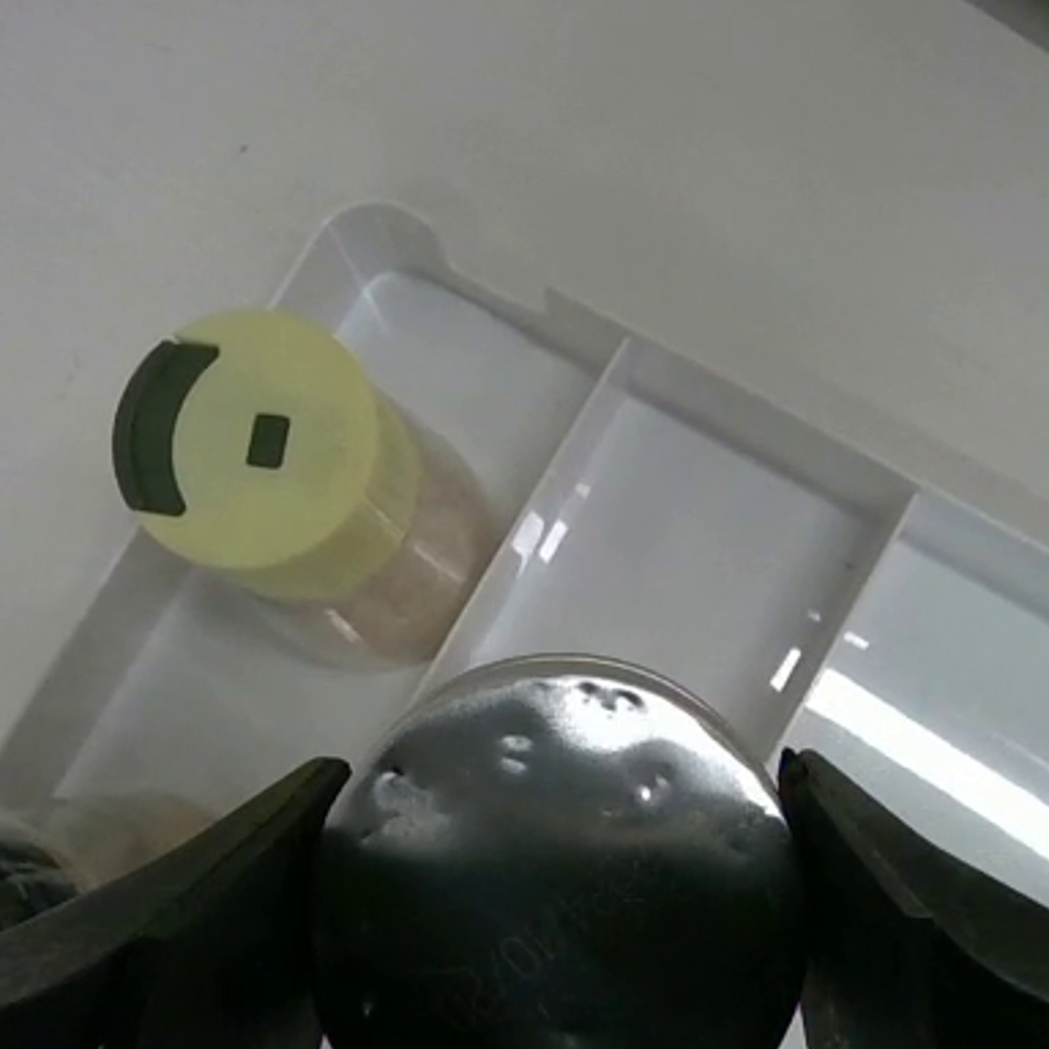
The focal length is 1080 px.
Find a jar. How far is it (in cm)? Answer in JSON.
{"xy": [263, 460], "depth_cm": 18.5}
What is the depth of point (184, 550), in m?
0.185
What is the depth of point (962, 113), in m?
0.311
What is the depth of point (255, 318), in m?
0.188
